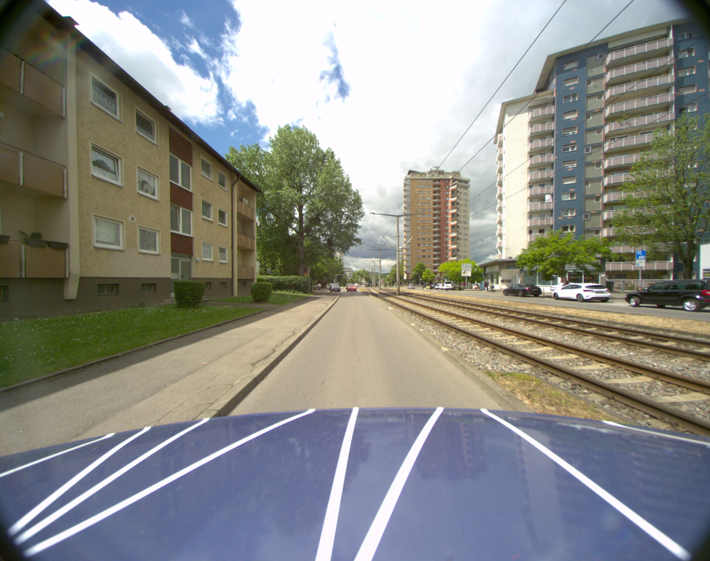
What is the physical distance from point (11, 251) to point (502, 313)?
1926 centimetres

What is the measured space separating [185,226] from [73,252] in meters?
7.17

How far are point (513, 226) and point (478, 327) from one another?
47.1 meters

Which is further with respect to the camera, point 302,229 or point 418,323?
point 302,229

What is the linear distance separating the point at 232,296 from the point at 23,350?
15.0 meters

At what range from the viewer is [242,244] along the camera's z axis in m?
20.8

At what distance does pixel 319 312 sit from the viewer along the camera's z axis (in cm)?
1299

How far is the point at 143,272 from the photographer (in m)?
11.8

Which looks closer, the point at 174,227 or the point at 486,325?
the point at 486,325

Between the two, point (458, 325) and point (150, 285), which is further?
point (150, 285)

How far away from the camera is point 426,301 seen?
22046 millimetres

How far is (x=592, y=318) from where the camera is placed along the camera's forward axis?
10630 mm

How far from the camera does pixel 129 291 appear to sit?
1113 centimetres

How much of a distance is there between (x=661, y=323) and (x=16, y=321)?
21.7m

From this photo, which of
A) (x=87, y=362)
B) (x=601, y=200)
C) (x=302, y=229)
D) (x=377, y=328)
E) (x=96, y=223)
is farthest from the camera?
(x=601, y=200)

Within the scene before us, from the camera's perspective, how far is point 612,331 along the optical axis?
8.19 meters

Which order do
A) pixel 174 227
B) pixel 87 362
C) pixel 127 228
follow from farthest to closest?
1. pixel 174 227
2. pixel 127 228
3. pixel 87 362

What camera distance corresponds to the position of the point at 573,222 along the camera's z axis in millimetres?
42440

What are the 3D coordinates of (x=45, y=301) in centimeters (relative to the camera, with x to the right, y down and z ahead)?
(-1019, 61, 818)

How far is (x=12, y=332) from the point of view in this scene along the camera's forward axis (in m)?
6.27

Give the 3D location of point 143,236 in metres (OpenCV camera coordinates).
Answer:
(-10.31, -2.24, 12.05)

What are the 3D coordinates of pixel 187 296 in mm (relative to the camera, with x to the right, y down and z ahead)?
(-7223, 557, 10669)

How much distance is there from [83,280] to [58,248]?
4.84 ft
